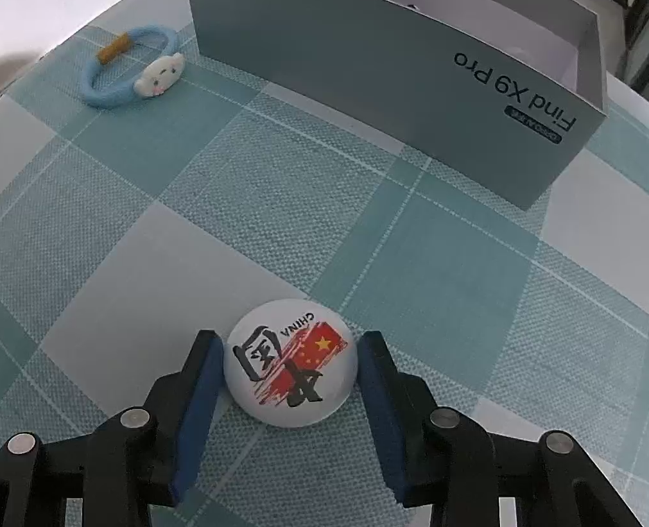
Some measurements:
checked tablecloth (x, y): (442, 282)
